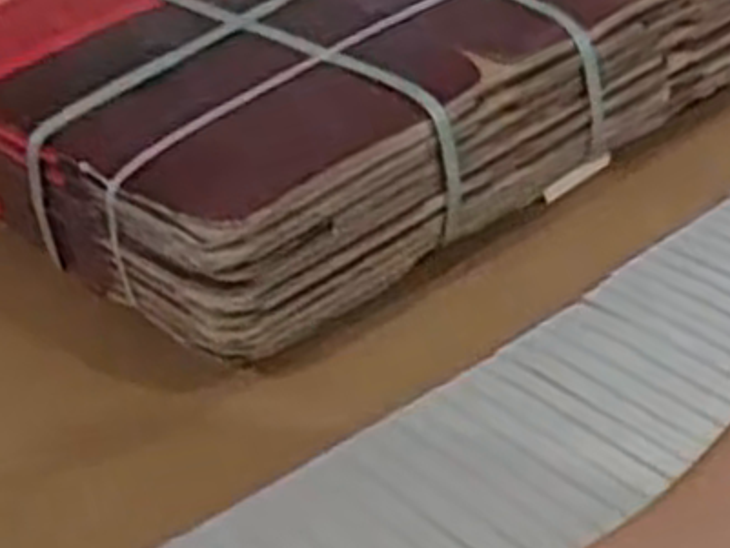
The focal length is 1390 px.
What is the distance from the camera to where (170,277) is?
0.64 m

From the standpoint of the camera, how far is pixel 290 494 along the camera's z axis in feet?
1.98

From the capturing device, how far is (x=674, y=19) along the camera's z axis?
0.78m

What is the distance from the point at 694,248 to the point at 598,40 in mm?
123

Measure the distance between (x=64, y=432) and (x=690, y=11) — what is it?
0.42m

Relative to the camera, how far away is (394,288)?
0.69 m

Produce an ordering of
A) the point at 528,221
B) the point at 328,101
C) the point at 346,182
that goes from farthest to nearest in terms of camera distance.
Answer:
the point at 528,221 → the point at 328,101 → the point at 346,182

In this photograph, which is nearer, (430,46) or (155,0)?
(430,46)

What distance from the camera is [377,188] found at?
0.65 m

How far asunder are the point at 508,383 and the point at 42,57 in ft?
1.00

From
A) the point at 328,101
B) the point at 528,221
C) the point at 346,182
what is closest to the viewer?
the point at 346,182

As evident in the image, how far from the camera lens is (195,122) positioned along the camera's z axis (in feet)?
2.17

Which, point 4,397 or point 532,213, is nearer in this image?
point 4,397

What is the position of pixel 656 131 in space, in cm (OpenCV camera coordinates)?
(17.3, -8.4, 81.9)

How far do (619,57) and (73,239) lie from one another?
0.31 metres

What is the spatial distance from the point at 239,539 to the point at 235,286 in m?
0.11

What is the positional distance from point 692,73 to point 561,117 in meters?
0.12

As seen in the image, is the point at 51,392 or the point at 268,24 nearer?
the point at 51,392

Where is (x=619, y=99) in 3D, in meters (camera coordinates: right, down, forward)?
(0.140, -0.096, 0.756)

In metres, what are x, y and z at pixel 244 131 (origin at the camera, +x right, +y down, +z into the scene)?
(-0.059, -0.070, 0.686)

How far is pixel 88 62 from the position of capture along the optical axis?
0.74 m

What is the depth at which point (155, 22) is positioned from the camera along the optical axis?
77.1cm

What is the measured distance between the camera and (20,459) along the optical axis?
2.142ft
